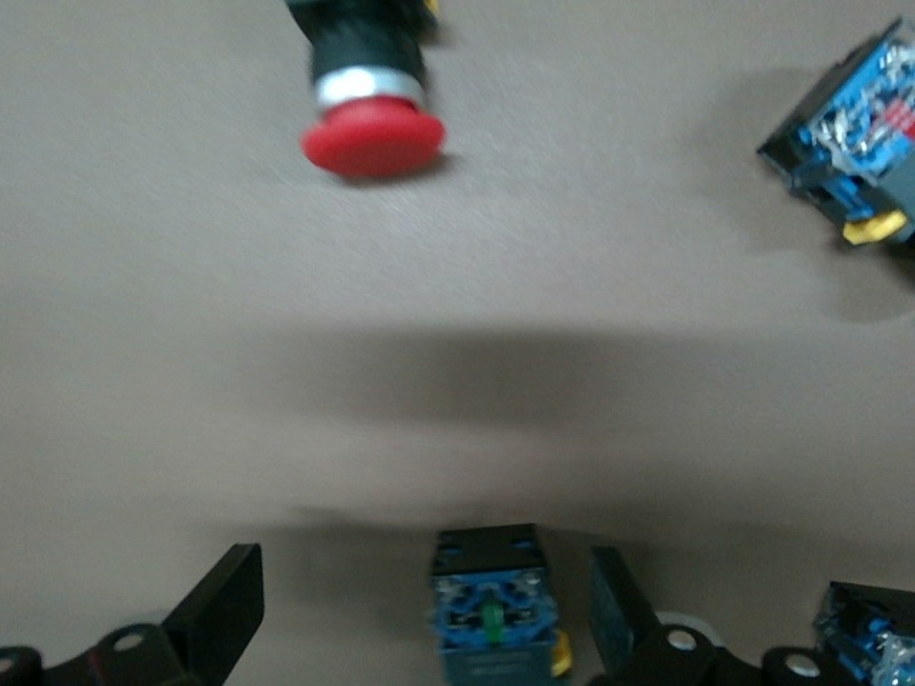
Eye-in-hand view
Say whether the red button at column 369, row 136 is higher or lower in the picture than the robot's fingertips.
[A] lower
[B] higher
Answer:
[B]
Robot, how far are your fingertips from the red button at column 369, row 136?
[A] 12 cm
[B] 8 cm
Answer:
[A]
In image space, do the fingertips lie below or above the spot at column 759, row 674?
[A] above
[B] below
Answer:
[A]
